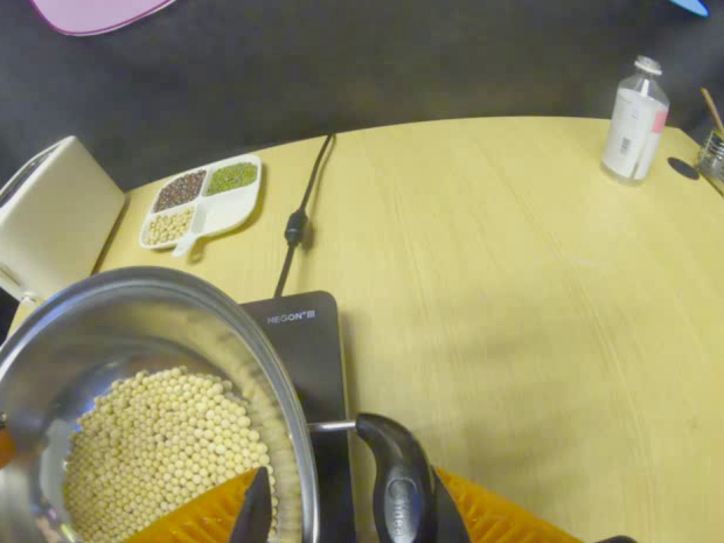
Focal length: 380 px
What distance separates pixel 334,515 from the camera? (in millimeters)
158
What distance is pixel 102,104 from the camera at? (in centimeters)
36.8
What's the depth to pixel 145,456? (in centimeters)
18.0
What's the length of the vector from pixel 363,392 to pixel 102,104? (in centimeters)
51.8
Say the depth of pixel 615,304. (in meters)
0.277
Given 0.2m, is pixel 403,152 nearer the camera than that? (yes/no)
no
